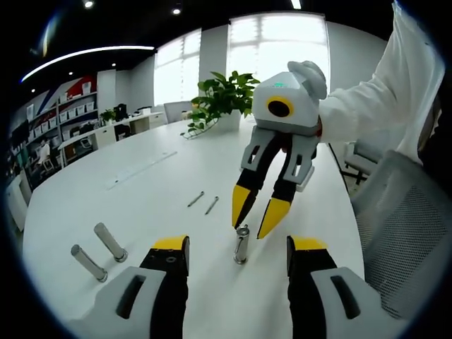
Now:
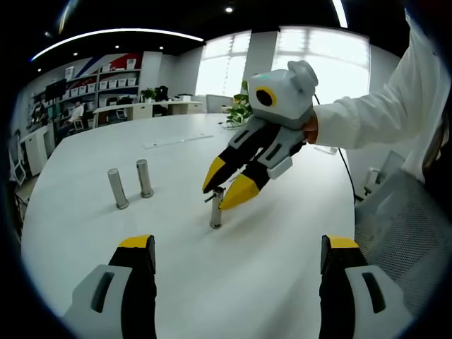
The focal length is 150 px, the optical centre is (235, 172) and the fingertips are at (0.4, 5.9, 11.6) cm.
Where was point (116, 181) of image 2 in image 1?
[82, 257]
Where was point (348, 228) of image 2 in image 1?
[351, 228]
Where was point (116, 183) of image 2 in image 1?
[84, 260]
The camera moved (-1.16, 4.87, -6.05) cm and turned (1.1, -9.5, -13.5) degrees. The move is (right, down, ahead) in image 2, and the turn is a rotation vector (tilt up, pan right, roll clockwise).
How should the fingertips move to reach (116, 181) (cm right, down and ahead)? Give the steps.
Match in image 1: (82, 257)
Lens distortion: too large to triangulate
Depth by eye ≈ 17.2 cm
Right of the camera ≈ -17.8 cm
Down from the camera ≈ 1.4 cm
From the fingertips = (right, down, depth) − fingertips = (-17.8, 1.4, 17.2) − (0.4, 5.9, 11.6) = (-18.2, -4.5, 5.6) cm
If I closed now, would that point be between the fingertips? no
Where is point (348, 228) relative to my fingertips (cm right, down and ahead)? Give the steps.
Match in image 1: (351, 228)
Lens distortion: too large to triangulate
Depth by eye ≈ 22.5 cm
Right of the camera ≈ 23.1 cm
Down from the camera ≈ 11.5 cm
From the fingertips = (right, down, depth) − fingertips = (23.1, 11.5, 22.5) − (0.4, 5.9, 11.6) = (22.7, 5.6, 10.9) cm
If I closed now, would that point be between the fingertips? no
